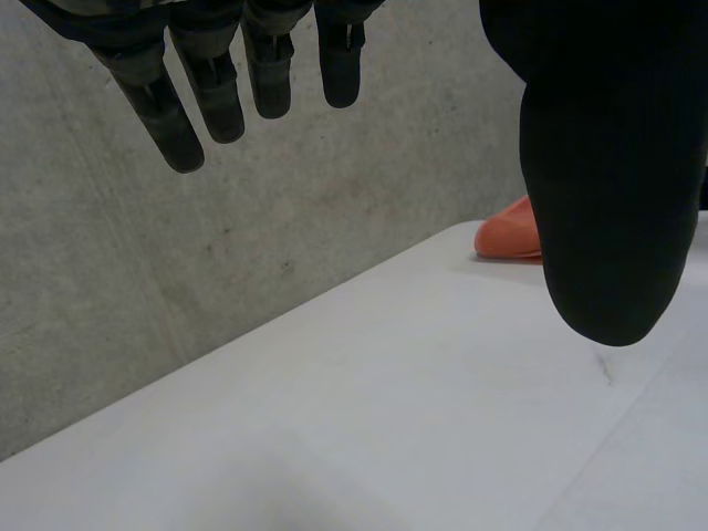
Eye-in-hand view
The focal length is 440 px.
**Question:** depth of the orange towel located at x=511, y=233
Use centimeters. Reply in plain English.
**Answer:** Relative to the camera, the orange towel located at x=511, y=233 sits at a depth of 63.1 cm.

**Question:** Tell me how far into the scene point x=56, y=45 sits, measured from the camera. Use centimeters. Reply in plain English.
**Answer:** From the viewpoint of this photo, point x=56, y=45 is 54.4 cm away.

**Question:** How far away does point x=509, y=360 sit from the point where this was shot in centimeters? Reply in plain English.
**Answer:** Relative to the camera, point x=509, y=360 sits at a depth of 41.3 cm.

